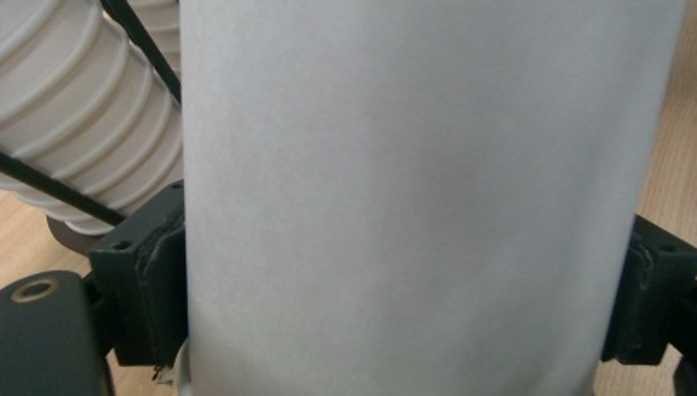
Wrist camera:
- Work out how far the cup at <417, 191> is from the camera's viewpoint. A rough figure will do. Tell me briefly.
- About 5 centimeters.
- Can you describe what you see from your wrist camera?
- A smooth, pale grey-white object fills most of the view, with dark gripper fingers on either side of it. Behind it on the left is a white, ridged shape with thin dark bars across it. Everything is set against a light wood-toned surface.
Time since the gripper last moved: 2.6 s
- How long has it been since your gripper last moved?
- It has been 2.6 s since my gripper last moved.
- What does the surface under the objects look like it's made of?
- Light wood or wood-look material
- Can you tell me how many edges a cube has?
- Twelve edges
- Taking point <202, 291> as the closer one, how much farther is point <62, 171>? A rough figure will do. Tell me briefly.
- By about 9 centimeters.
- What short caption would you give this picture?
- Pale object between dark gripper fingers
